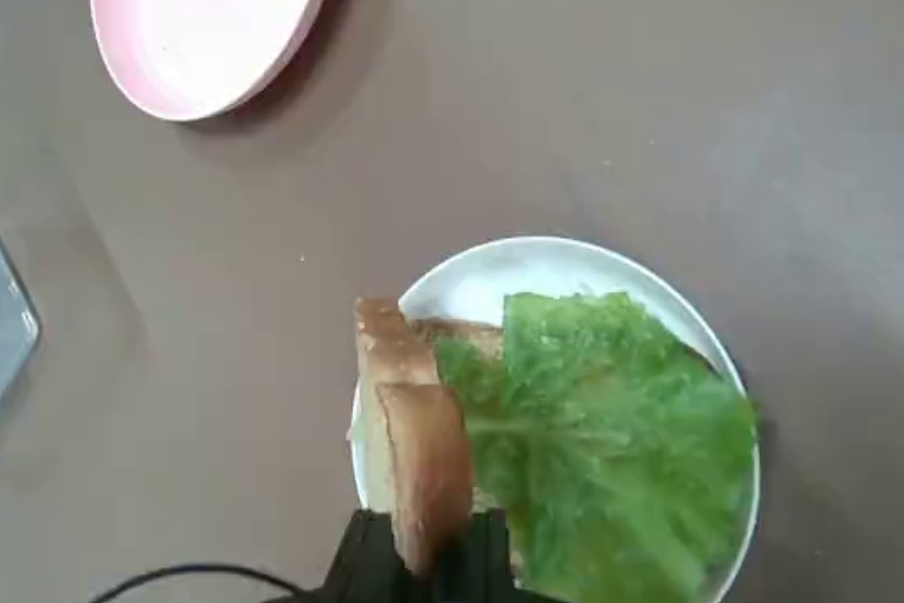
[request] Determine whether the green lettuce leaf seen at (612, 442) is wider than 50 millimetres. (Y/N)
[reply] Y
[request] what is distance between the green lettuce leaf seen at (612, 442) and the small white plate seen at (471, 283)
(in millimetres) A rough figure will do. Don't use digits.
[reply] one hundred one millimetres
[request] I'm trying to tell which is farther from the camera, the small white plate seen at (471, 283) or the green lettuce leaf seen at (612, 442).
[reply] the small white plate
